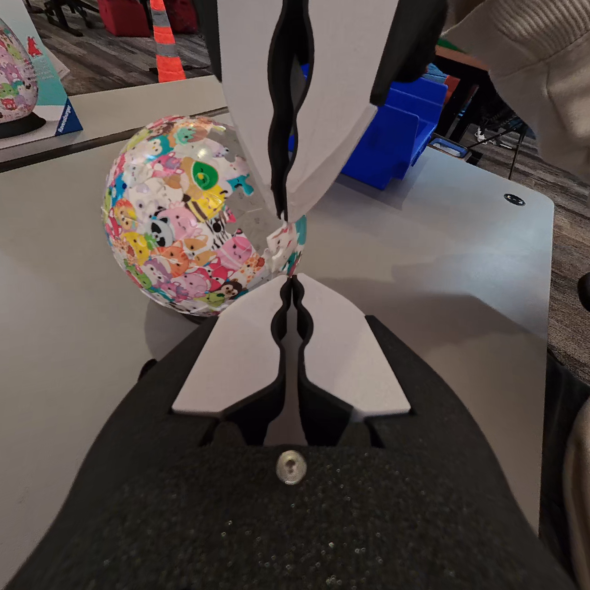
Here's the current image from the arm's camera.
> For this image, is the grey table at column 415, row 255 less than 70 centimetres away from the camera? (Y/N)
Y
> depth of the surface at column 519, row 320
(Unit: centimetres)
~25.9 centimetres
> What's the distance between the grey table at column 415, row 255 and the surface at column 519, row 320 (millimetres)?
~123 millimetres
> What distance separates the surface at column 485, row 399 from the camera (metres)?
~0.203 metres
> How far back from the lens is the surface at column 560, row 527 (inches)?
~8.6 inches
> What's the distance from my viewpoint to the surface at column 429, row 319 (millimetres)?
~243 millimetres
